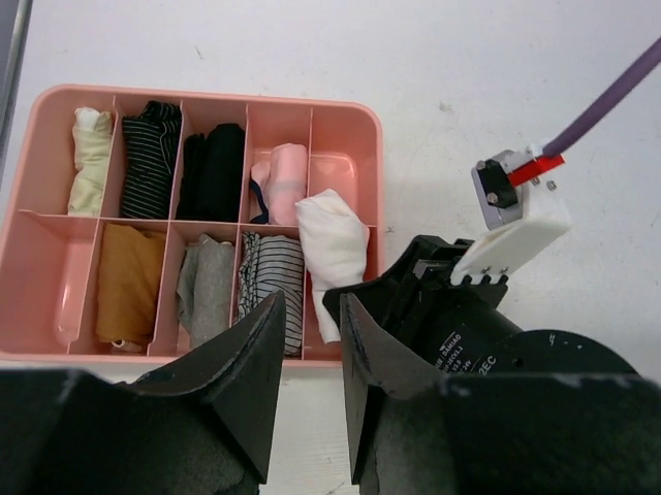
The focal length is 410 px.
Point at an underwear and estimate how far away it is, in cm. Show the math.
Position in the image: (333, 249)
Endpoints: (306, 270), (365, 259)
Span in pixels = sqrt((365 - 306)**2 + (270 - 259)**2) = 60 px
Physical span ~ 4.8 cm
Distance = focal length * physical span / span in pixels = 410 * 4.8 / 60 = 32.8 cm
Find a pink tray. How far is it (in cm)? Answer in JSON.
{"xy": [207, 98], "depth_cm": 36.4}
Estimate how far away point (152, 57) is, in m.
0.464
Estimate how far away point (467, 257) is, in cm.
21.6
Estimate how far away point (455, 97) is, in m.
0.484
